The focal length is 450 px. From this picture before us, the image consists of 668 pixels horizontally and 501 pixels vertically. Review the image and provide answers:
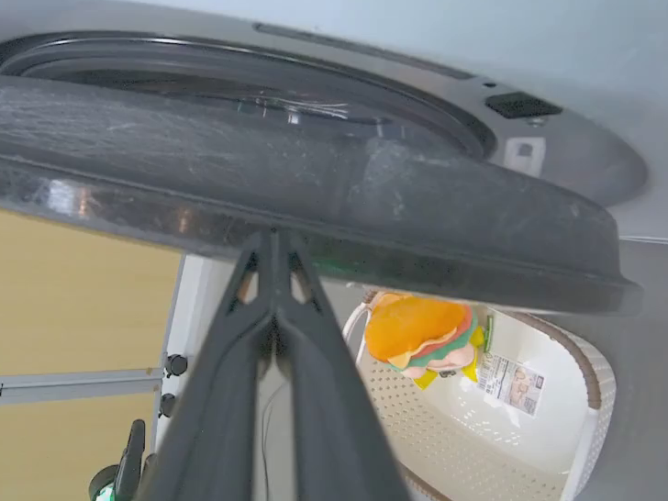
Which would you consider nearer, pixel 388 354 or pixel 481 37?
pixel 481 37

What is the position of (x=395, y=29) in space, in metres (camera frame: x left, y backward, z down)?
(-0.014, -0.107, -0.052)

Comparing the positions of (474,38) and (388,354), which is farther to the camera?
(388,354)

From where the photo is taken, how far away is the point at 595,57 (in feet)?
0.366

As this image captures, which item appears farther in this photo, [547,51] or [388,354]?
[388,354]

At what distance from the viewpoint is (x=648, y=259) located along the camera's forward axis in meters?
0.585

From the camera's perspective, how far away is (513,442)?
2.193 ft

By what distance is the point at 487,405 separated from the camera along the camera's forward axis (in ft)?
2.287

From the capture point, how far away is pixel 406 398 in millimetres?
738

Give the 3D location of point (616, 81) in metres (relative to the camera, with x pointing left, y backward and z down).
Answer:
(-0.072, -0.123, -0.044)

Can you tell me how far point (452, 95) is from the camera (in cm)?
13.9

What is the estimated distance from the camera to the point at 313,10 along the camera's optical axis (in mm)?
102

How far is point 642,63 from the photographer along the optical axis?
0.112 metres

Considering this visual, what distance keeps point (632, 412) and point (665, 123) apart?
1.805 feet

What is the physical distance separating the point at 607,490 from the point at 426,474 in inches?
8.18

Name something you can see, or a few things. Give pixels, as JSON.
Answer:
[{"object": "washing machine door", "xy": [230, 160]}]

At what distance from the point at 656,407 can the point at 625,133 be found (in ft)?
1.757

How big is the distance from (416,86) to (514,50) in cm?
3.1
